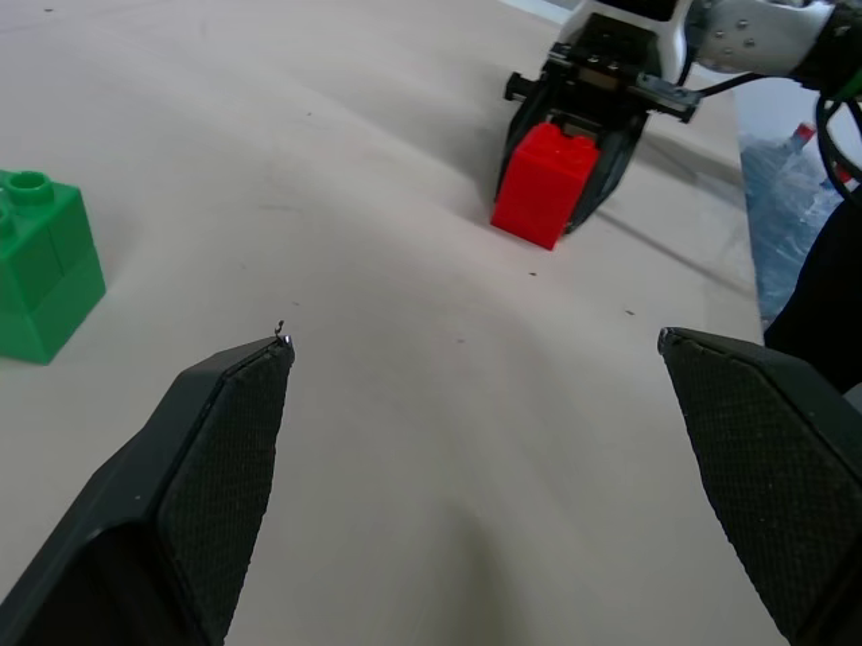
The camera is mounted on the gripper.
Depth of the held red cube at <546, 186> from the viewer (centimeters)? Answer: Roughly 22.7 centimeters.
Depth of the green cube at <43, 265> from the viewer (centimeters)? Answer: Roughly 14.0 centimeters.
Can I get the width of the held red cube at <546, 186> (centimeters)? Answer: Roughly 3.4 centimeters.
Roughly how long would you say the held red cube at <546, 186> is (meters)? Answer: Roughly 0.050 meters.
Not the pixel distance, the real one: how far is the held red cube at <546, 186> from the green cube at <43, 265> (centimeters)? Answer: Roughly 18.1 centimeters.
